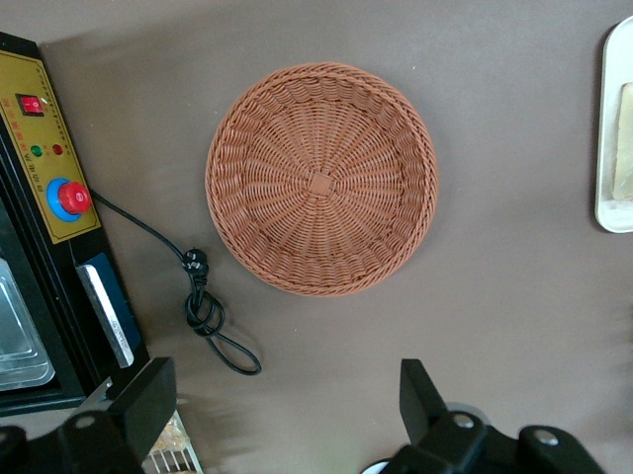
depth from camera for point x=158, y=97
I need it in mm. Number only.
518
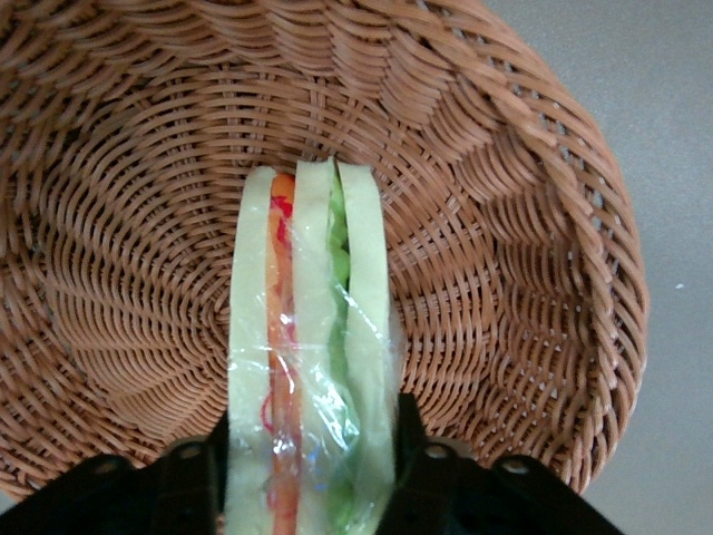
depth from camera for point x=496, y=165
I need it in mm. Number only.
140
